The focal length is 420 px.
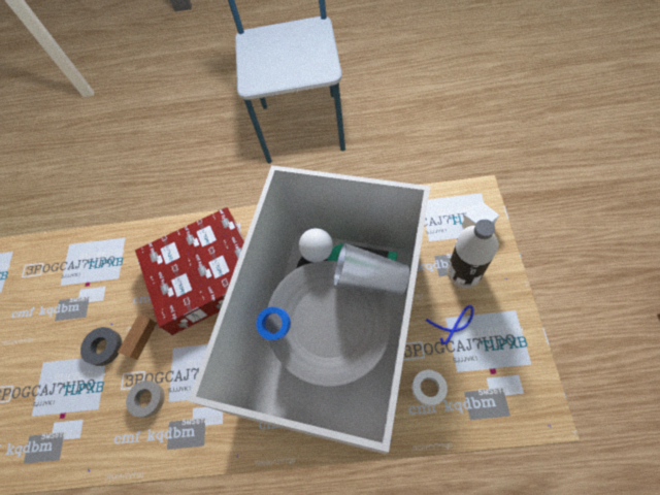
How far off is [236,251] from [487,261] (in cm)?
45.9

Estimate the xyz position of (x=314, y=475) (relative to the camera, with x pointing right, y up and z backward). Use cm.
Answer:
(-5.7, -81.3, -150.9)

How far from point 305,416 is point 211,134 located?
6.211 ft

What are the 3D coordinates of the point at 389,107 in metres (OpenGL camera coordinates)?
(0.314, 0.740, -2.245)

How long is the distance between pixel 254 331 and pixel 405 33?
7.616 feet

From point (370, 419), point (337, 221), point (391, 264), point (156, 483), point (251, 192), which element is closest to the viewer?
point (391, 264)

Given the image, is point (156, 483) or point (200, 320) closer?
point (200, 320)

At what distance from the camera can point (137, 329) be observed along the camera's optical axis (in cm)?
80.3

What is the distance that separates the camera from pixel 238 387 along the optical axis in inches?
27.54

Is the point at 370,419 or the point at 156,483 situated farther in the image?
the point at 156,483

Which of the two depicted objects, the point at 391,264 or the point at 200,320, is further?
the point at 200,320

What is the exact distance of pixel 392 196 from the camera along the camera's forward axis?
690mm

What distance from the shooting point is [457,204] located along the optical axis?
888 millimetres

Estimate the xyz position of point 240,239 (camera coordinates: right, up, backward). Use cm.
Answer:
(-17.6, 1.5, -83.5)

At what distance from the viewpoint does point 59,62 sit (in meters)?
2.30

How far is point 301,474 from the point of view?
4.967ft

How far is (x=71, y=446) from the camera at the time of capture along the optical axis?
2.455ft

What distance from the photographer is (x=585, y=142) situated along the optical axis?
2024 millimetres

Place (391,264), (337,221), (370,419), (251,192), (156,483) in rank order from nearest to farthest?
(391,264)
(370,419)
(337,221)
(156,483)
(251,192)

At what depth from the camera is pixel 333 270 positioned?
0.71 m

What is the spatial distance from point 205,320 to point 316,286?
26.1cm

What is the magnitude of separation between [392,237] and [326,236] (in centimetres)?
17.2

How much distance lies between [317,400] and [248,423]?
0.13 meters
